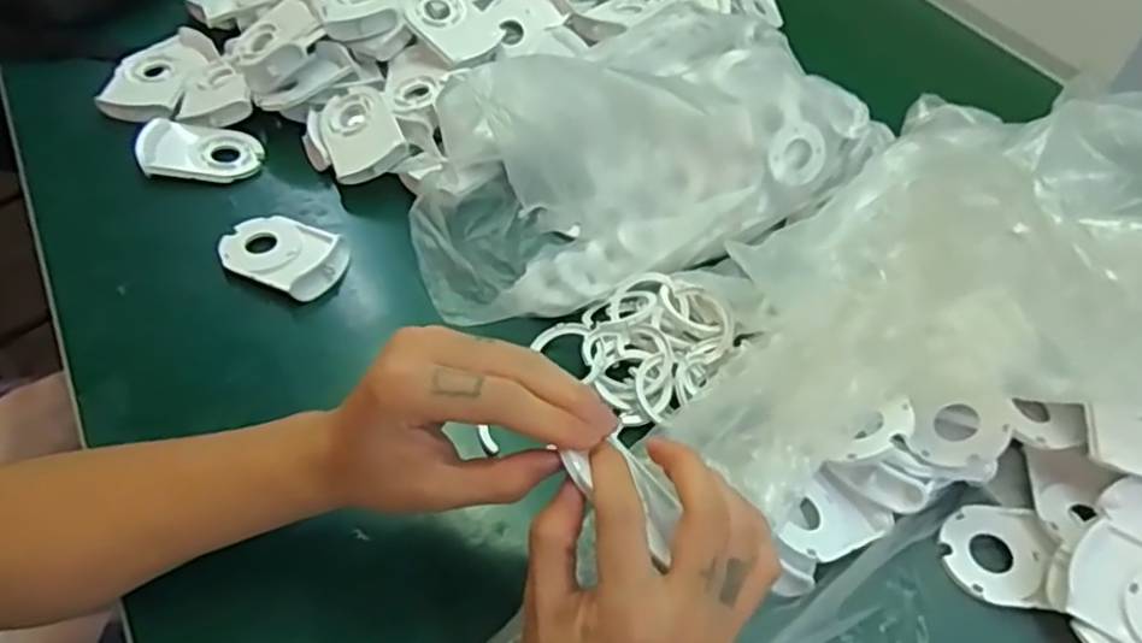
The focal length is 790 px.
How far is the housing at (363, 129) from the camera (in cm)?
60.2
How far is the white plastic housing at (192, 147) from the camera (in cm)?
59.4
